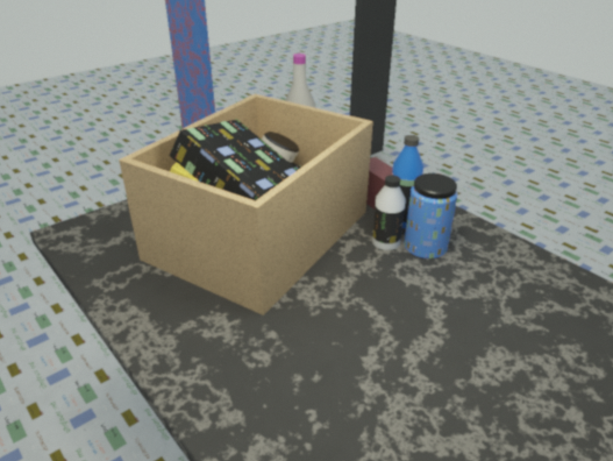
Relative to the camera, the bottle at (x=389, y=214) sits at a depth of one hundred four centimetres.
The distance of the box at (x=230, y=158) from the jar at (x=430, y=215) is about thirty-nine centimetres.
Point (x=316, y=236) is at a depth of one hundred two centimetres.
Between point (x=165, y=270) and the can at (x=282, y=146), the distance is thirty-five centimetres.
The camera is separated from point (x=59, y=423) by one hundred eighty-five centimetres.
